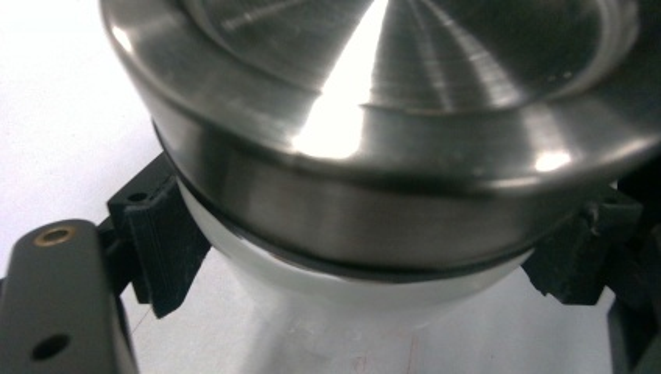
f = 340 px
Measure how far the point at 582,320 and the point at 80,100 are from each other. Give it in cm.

31.1 centimetres

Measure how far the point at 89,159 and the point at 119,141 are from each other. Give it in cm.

1.9 centimetres

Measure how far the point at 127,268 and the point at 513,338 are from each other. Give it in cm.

16.6 centimetres

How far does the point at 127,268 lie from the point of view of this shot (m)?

0.072 metres

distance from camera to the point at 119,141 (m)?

0.198 metres

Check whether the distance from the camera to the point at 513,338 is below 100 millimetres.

no

